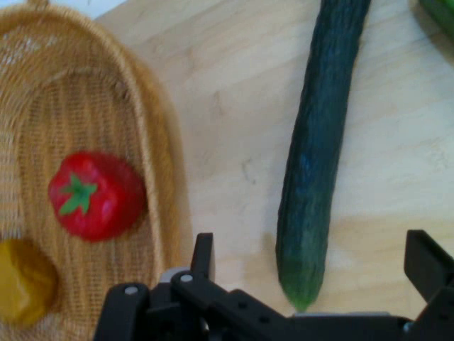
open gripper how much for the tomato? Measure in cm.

7.8 centimetres

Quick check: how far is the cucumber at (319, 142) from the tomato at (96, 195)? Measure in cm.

18.5 centimetres

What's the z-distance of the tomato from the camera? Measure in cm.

35.5 centimetres

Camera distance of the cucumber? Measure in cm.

31.6 centimetres

